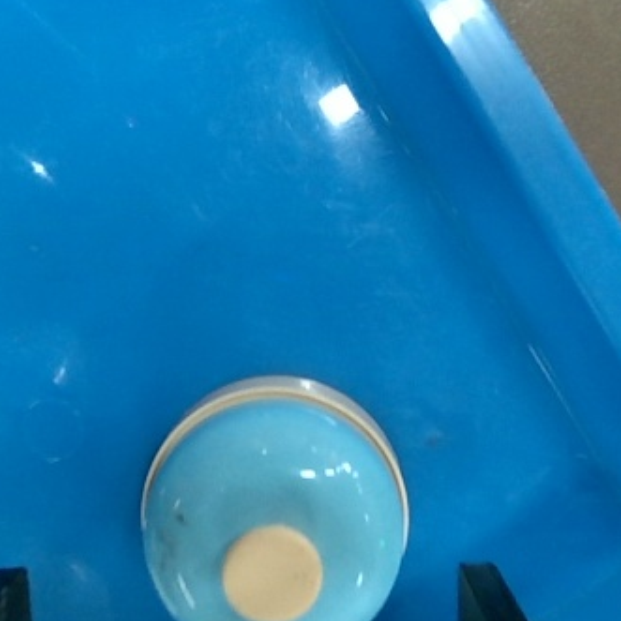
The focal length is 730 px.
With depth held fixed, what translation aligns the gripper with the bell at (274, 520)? Right 7 mm; up 20 mm
